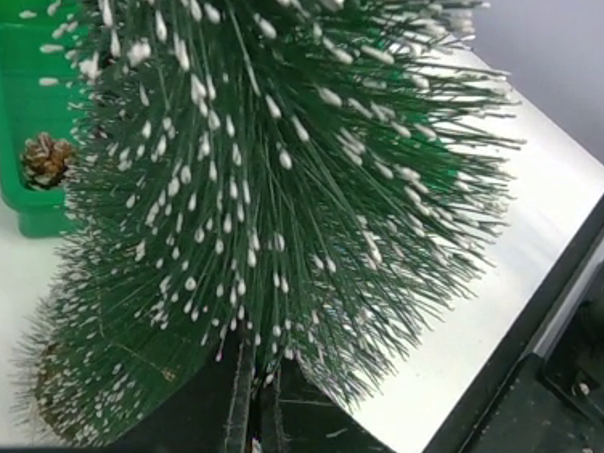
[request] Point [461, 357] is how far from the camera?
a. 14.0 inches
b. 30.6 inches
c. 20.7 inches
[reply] c.
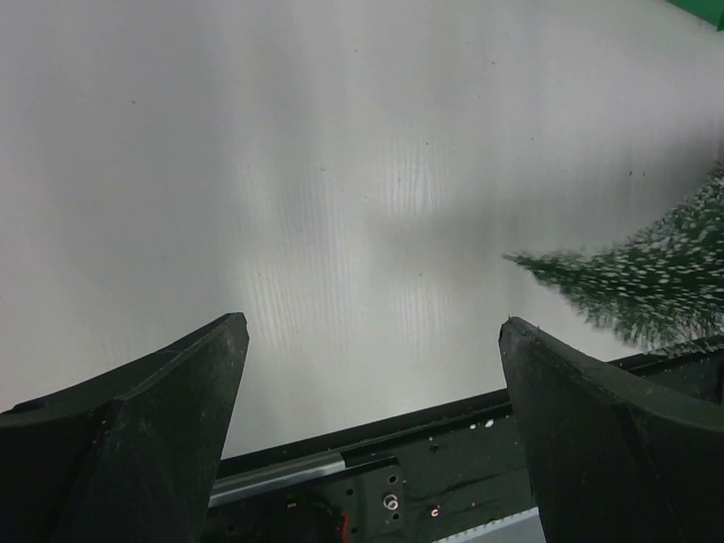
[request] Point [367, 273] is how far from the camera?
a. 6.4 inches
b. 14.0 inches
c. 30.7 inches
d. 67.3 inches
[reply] b.
